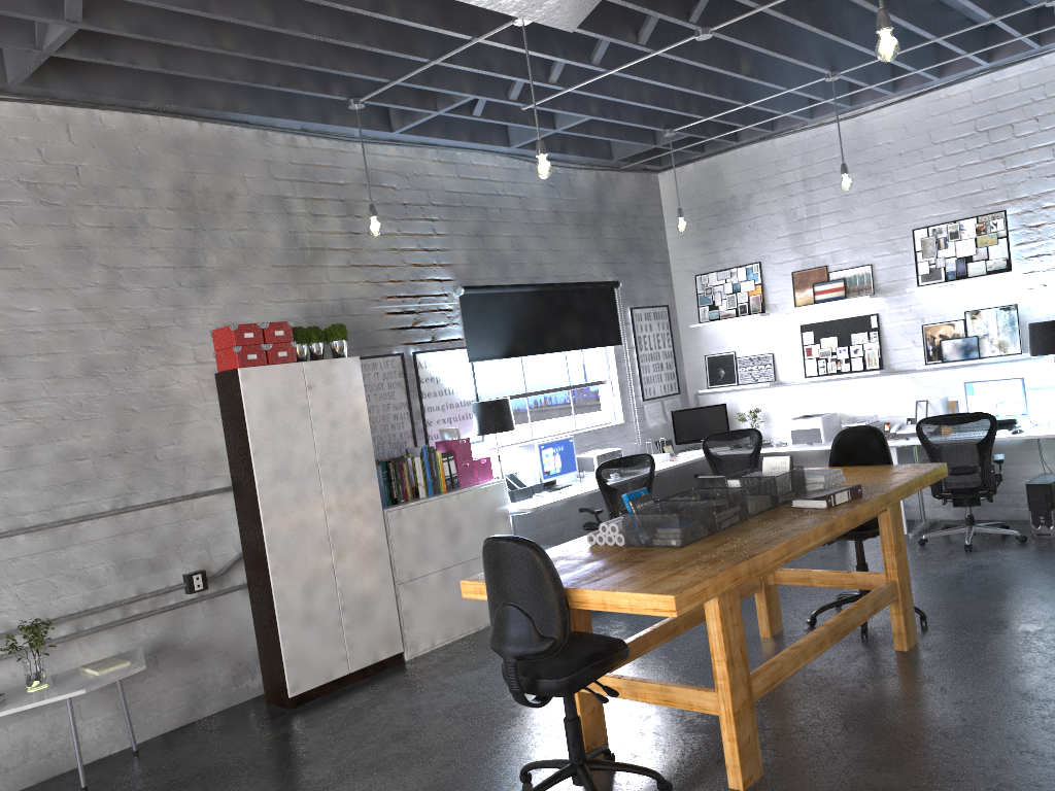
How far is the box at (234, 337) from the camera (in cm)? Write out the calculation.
Edge pixels: (212, 340), (262, 332)
Actual size ≈ 30.4 cm
Size in pixels = √((262 - 212)² + (340 - 332)²) = 51 px
Focal length ≈ 910 px
Distance from the camera = focal length × actual size / size in pixels = 910 × 30.4 / 51 = 542.4 cm
